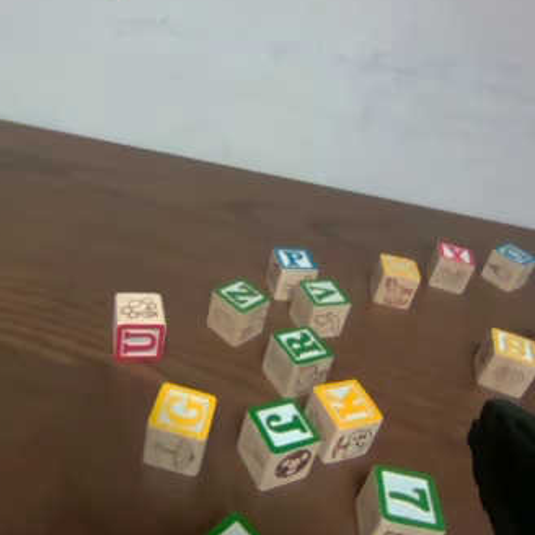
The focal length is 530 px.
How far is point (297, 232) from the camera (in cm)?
50.8
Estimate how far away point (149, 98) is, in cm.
59.6
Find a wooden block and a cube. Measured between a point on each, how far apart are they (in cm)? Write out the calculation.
Wooden block: at (398, 503), depth ≈ 24.3 cm
Cube: at (344, 415), depth ≈ 28.4 cm
Offset across the image ≈ 3.1 cm
Depth offset = 28.4 − 24.3 = 4.1 cm
Distance = √(offset across the image² + depth offset²) = √(3.1² + 4.1²) = 5.1 cm
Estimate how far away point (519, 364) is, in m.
0.347
